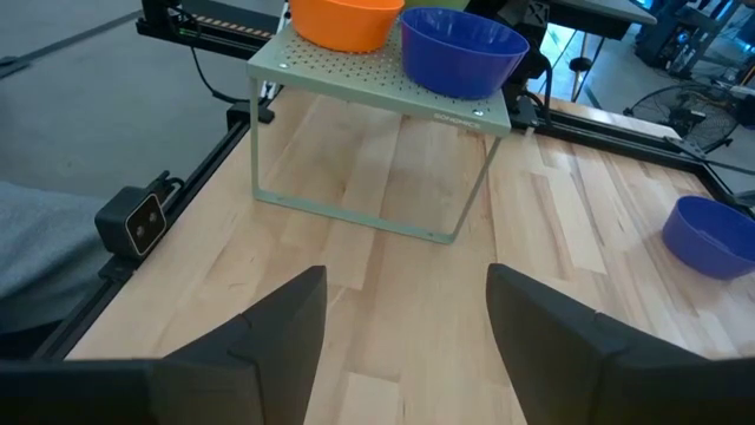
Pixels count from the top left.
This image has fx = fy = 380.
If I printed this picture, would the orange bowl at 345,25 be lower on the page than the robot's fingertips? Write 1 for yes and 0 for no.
0
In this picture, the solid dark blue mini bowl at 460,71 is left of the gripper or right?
right
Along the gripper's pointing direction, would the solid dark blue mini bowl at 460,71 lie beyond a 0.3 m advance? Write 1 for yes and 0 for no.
0
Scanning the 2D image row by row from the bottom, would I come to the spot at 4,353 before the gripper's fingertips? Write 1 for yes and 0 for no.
1
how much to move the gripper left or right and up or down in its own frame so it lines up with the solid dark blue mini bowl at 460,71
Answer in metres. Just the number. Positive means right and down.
(0.061, -0.057)
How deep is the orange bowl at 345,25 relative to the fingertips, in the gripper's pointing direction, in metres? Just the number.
0.294
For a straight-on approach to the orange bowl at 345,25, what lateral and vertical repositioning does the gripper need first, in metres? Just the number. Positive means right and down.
(-0.038, -0.097)
